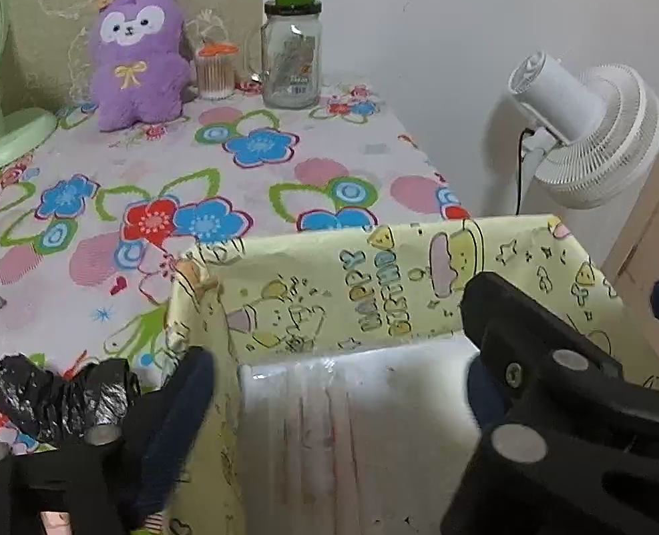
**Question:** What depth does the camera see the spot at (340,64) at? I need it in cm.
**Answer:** 61.7

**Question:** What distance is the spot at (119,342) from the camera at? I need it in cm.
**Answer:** 24.7

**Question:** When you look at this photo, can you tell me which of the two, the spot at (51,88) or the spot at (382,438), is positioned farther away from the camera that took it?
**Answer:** spot at (51,88)

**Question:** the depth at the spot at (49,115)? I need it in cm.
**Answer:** 47.9

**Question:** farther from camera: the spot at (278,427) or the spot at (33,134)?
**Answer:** spot at (33,134)

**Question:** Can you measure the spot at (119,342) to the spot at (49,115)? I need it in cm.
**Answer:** 45.4

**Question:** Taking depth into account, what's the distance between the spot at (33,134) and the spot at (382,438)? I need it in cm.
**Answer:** 57.4

